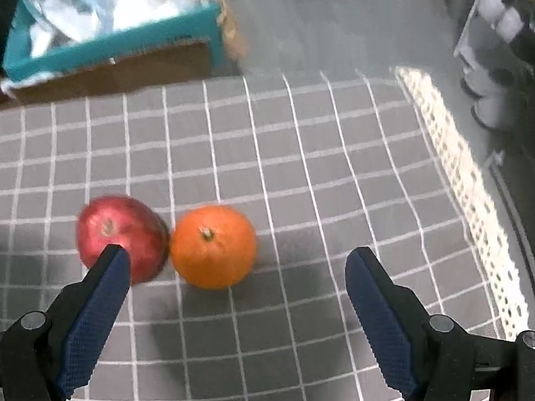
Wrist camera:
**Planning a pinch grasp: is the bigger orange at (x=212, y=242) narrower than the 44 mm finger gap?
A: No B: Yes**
A

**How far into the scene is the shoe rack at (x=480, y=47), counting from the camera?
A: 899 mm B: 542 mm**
A

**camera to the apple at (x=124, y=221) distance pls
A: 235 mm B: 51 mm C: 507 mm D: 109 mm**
A

